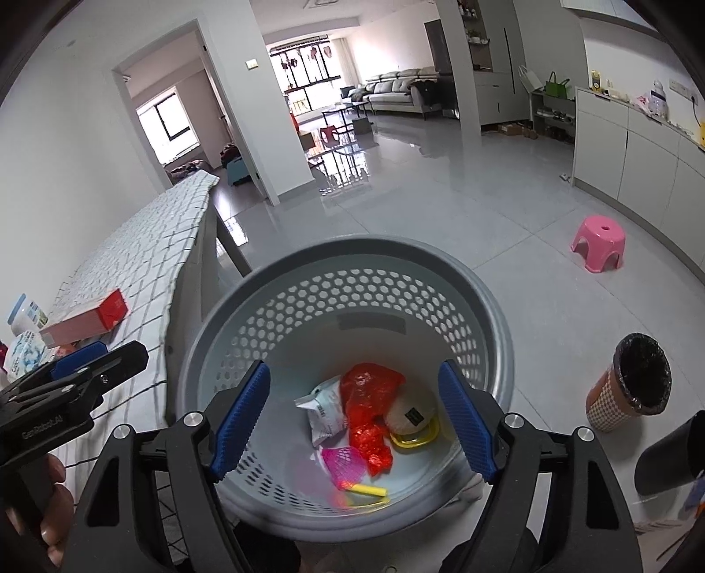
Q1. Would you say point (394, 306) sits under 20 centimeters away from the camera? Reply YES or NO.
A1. NO

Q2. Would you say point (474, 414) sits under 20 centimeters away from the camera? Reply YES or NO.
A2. YES

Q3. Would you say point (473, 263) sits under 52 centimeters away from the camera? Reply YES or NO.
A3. NO

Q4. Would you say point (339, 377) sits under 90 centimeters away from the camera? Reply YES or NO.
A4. YES

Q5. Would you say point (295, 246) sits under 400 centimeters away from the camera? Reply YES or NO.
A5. YES

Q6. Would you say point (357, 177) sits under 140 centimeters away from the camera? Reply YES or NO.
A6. NO

